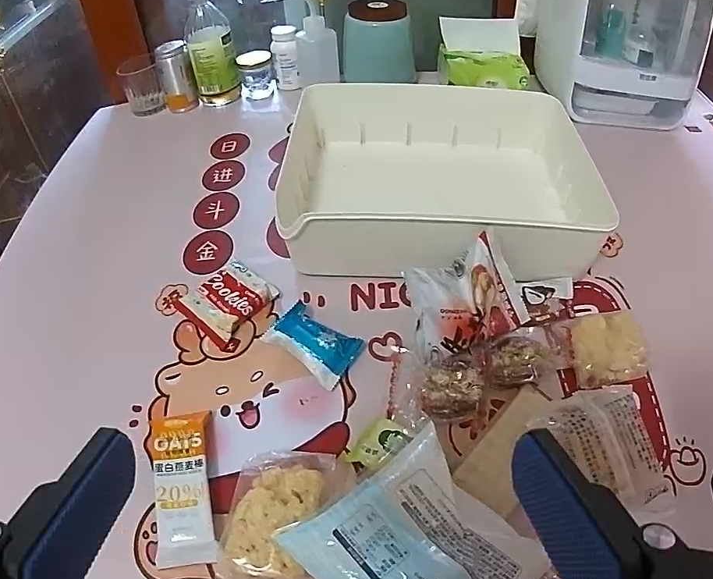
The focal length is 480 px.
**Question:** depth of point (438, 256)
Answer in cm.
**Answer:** Approx. 42.1 cm.

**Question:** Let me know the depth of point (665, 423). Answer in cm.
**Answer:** Approx. 34.5 cm.

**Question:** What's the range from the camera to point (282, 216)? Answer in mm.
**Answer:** Approx. 422 mm.

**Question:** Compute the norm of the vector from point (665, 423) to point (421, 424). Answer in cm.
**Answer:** Approx. 22.3 cm.

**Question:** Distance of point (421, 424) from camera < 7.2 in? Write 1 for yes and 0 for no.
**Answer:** 0

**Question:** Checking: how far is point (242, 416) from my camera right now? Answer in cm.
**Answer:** Approx. 36.8 cm.

